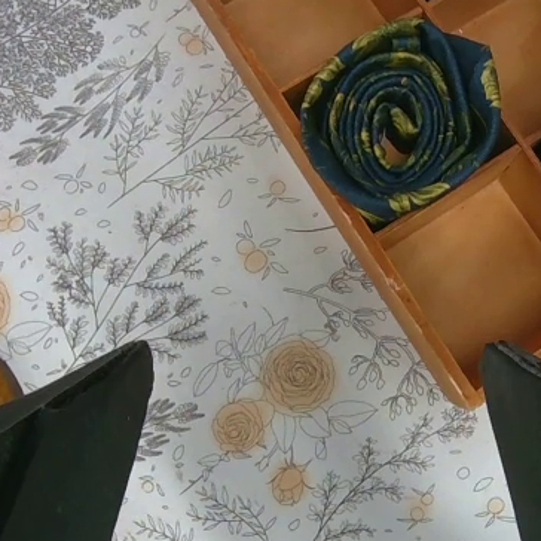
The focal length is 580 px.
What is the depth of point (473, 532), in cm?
29.5
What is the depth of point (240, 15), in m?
0.33
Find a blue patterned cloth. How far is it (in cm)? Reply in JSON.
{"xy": [400, 115], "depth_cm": 28.3}
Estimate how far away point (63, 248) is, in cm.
32.1
